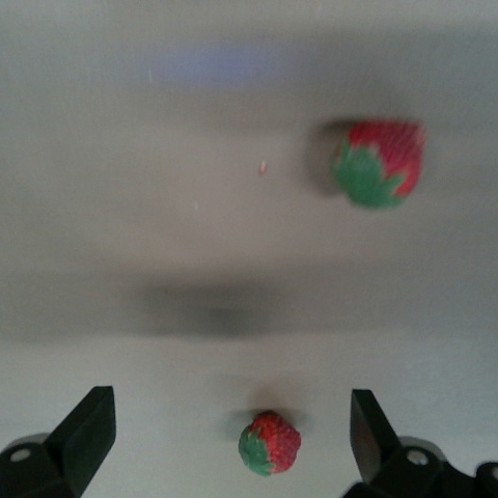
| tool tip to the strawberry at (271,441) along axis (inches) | 2.2 |
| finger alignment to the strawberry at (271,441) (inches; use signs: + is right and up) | 0.6, -2.1 |
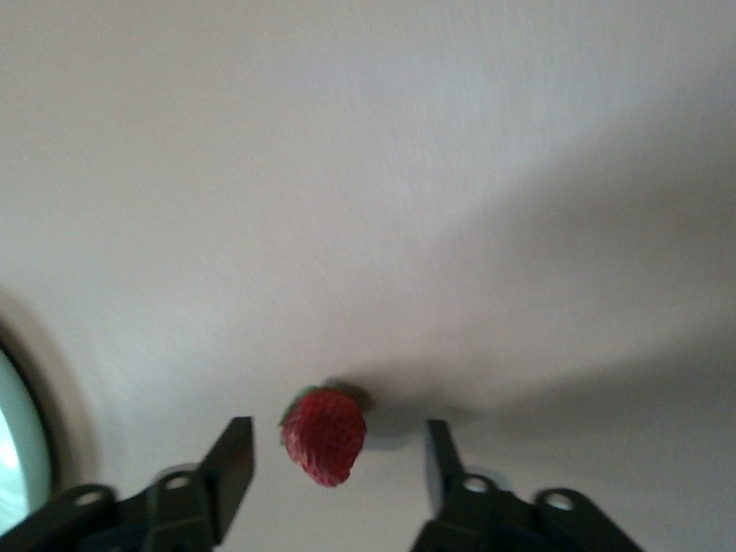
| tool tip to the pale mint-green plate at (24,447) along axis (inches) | 4.9 |
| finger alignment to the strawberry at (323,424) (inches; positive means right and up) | -0.3, 0.1 |
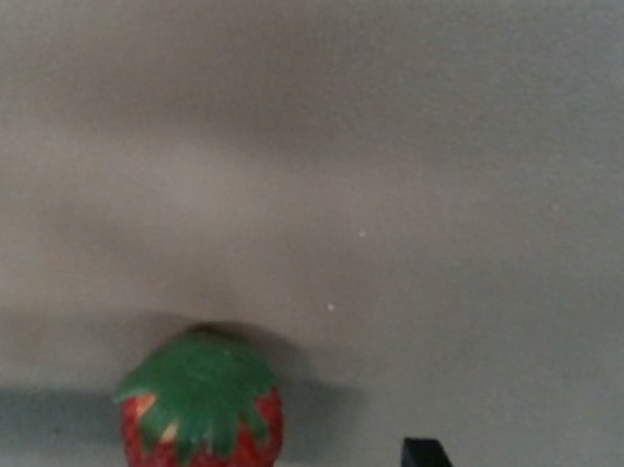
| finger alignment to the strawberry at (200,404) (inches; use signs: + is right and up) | 0.1, 0.9 |
